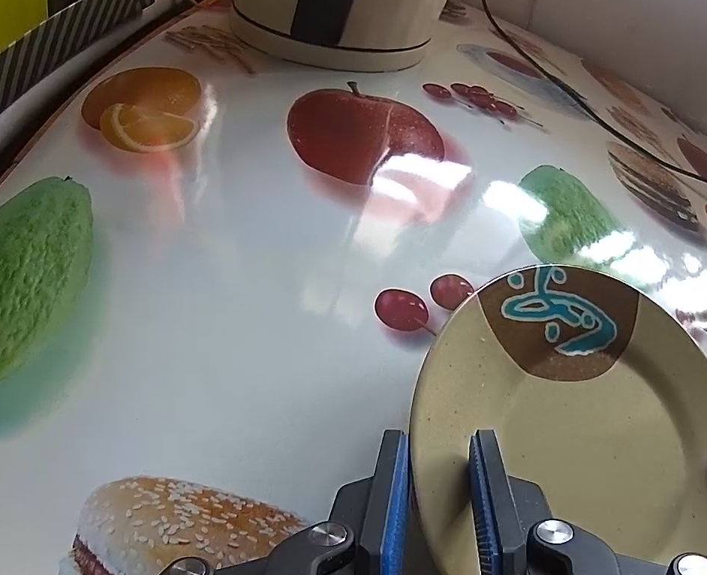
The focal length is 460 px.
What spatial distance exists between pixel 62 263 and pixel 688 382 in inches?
9.99

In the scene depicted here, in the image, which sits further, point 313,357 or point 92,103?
point 92,103

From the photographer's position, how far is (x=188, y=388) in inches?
5.50

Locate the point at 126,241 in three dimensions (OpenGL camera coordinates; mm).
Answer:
(-89, 19, -164)

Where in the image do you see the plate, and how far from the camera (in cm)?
(596, 425), 14.0 cm

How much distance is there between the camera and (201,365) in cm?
14.5

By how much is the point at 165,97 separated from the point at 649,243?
0.29m

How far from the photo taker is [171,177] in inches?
7.31

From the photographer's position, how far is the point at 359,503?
88mm

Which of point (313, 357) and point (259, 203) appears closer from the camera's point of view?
point (313, 357)

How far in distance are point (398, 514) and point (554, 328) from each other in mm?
98

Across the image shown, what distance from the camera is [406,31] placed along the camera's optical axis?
25.7 cm

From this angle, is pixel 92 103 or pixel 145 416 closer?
pixel 145 416

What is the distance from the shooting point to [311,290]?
17.0cm

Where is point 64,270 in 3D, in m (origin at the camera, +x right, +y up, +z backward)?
(-0.111, 0.009, -0.151)

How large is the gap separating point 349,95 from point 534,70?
20.4 centimetres

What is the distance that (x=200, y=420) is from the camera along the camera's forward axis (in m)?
0.14

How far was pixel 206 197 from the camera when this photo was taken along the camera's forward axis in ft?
0.60
